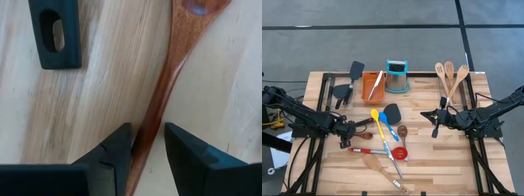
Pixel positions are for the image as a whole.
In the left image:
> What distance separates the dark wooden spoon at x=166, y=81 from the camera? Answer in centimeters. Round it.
~9 centimeters
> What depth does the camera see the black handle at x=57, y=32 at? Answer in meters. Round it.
~0.09 meters
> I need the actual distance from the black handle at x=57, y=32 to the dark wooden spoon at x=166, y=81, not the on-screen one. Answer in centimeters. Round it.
~6 centimeters
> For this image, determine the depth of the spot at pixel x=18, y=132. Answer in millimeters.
~103 millimeters
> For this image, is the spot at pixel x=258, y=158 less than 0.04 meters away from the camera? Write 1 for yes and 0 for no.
0
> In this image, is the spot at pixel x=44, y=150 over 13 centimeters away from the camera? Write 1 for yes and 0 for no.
0
